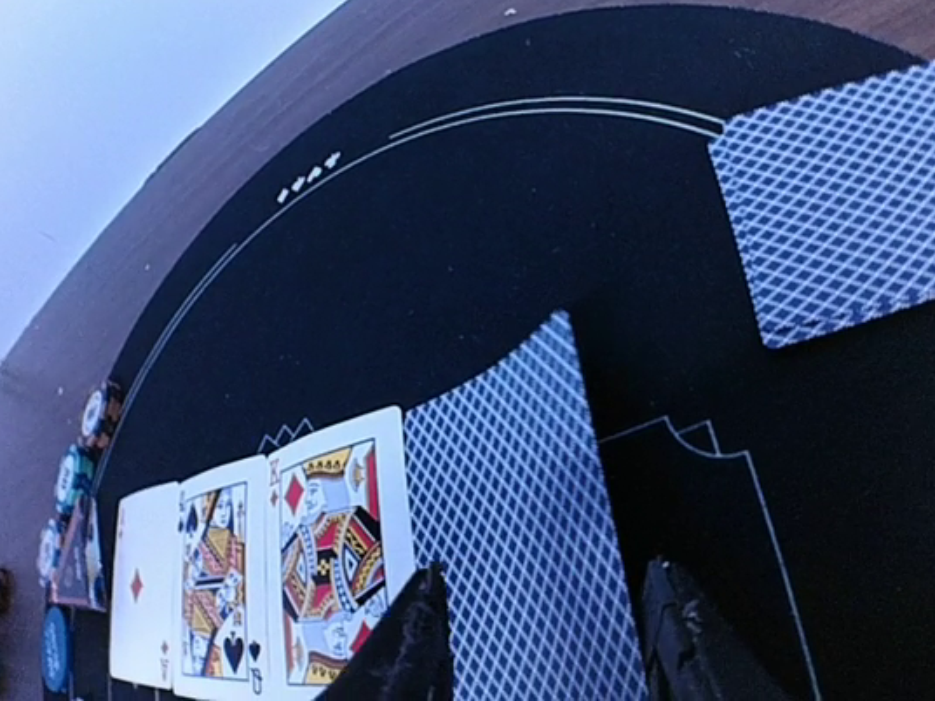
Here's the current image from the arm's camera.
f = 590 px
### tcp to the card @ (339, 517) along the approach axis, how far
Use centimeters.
Close to 4.8 centimeters.

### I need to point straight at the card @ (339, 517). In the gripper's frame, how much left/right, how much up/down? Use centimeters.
Move the gripper 5.8 centimeters to the left and 3.5 centimeters down.

